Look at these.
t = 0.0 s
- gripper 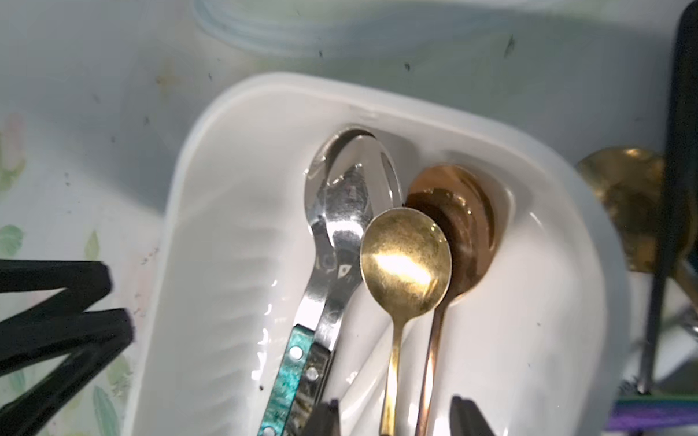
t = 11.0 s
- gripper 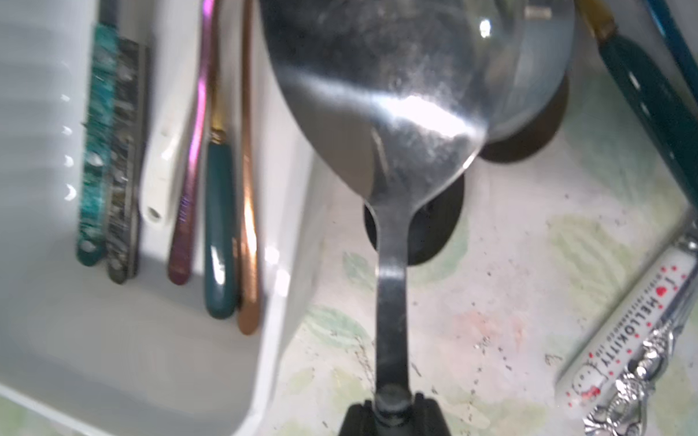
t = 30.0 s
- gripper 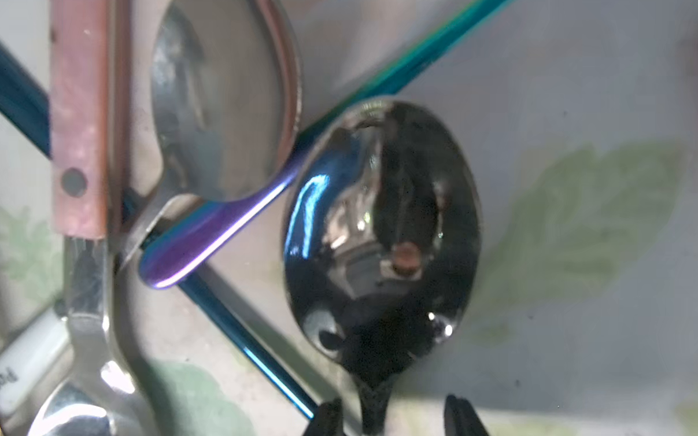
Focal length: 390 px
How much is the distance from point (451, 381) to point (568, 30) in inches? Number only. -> 3.3
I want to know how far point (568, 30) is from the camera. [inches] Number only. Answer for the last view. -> 3.1
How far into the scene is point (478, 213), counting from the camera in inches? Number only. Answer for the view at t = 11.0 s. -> 6.4
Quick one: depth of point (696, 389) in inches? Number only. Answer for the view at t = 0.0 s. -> 5.1
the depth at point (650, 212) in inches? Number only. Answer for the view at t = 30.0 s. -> 3.3
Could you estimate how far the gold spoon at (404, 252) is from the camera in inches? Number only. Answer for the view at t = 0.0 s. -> 5.8
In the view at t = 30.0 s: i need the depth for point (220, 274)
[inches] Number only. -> 4.2
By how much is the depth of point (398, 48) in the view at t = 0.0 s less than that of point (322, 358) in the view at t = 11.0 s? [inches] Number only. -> 1.1
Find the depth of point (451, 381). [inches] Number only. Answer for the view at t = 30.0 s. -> 4.0
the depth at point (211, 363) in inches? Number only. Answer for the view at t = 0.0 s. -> 8.4
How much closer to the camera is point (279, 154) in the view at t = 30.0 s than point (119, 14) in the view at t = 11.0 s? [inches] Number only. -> 3.3
